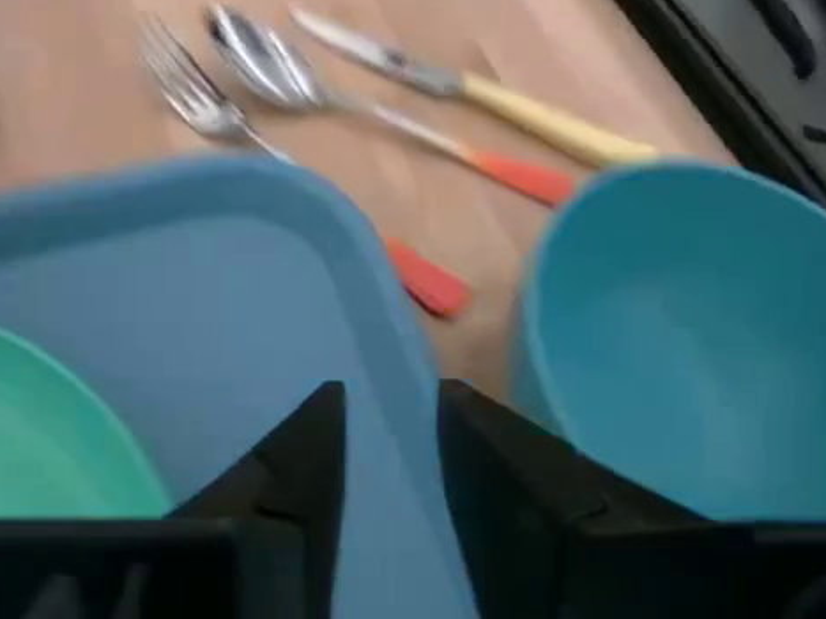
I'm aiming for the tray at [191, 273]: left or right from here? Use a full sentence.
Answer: To reach the tray at [191, 273], the hand has to go left.
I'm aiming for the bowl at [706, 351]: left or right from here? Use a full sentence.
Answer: To reach the bowl at [706, 351], the hand has to go right.
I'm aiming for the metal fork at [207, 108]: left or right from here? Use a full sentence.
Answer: To reach the metal fork at [207, 108], the hand has to go left.
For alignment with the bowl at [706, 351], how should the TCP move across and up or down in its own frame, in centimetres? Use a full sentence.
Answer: The in-plane displacement from the gripper axis to the bowl at [706, 351] amounts to 15.2 centimetres to the right and 5.1 centimetres down.
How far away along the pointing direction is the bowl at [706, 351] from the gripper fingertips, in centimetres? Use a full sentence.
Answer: Measured along the approach axis, the fingertips are short of the bowl at [706, 351] by 13.0 centimetres.
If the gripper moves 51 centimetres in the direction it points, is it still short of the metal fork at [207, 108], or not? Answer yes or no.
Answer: No
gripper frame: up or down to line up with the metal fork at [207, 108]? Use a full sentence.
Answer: For pointing at the metal fork at [207, 108], the required vertical shift in the end effector's frame is up.
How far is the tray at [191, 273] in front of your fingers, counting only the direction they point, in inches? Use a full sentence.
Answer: The approach depth from the fingertips to the tray at [191, 273] is about 5.6 inches.
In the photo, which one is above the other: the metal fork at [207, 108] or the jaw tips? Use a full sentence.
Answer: In the photo, the metal fork at [207, 108] is above the jaw tips.
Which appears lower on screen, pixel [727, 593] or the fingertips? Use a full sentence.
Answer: Pixel [727, 593] is lower in the image.
